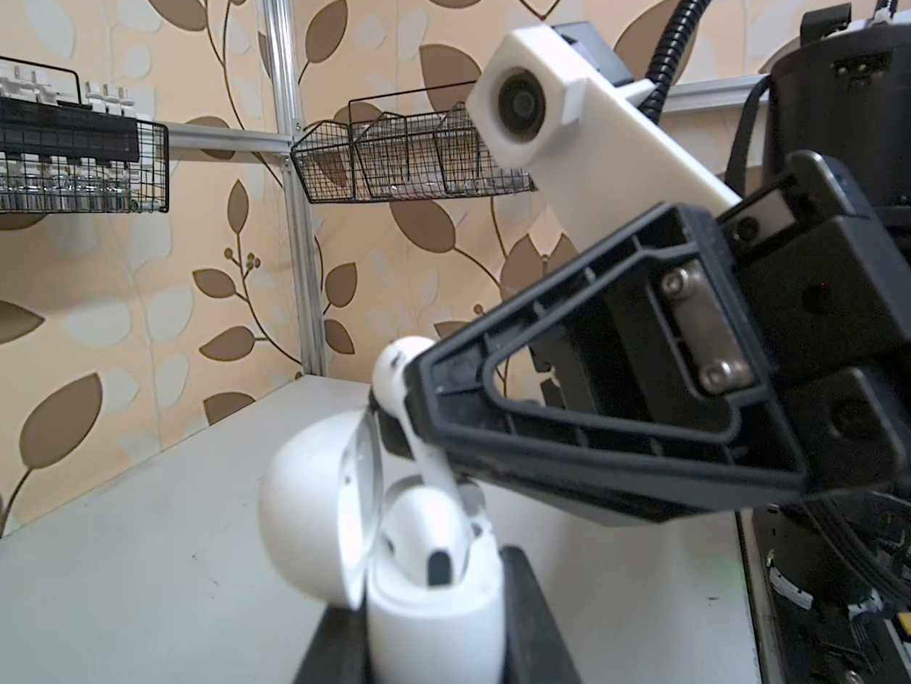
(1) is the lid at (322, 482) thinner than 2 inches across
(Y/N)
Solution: Y
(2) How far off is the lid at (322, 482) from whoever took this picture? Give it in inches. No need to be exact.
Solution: I'd estimate 3 inches.
